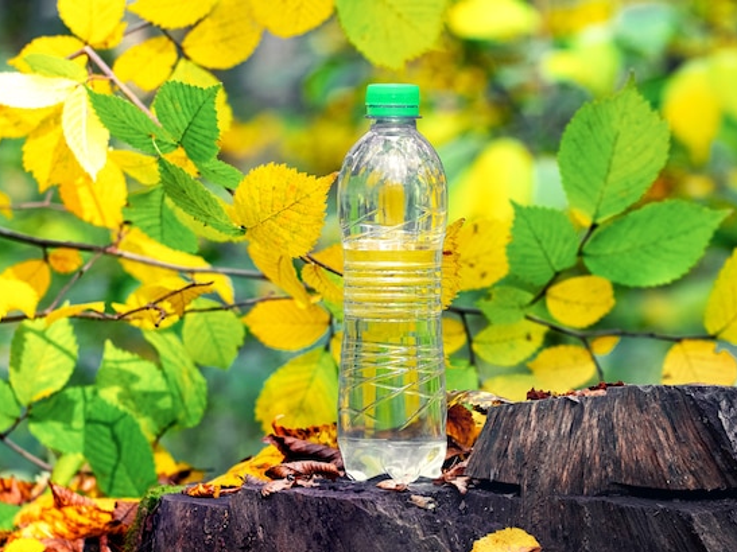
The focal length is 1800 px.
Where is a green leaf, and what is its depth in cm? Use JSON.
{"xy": [652, 243], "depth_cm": 117.1}
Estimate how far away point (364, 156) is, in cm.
112.9
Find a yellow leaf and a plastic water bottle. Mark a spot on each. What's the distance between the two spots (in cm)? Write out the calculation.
Yellow leaf: pixel (24, 89), depth ≈ 109.3 cm
Plastic water bottle: pixel (394, 294), depth ≈ 111.5 cm
Gap across the image ≈ 25.6 cm
Depth gap = 111.5 − 109.3 = 2.2 cm
Distance = √(gap across the image² + depth gap²) = √(25.6² + 2.2²) = 25.7 cm
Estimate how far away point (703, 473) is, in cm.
94.7
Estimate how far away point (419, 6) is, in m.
1.15
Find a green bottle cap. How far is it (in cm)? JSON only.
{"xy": [392, 100], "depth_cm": 104.1}
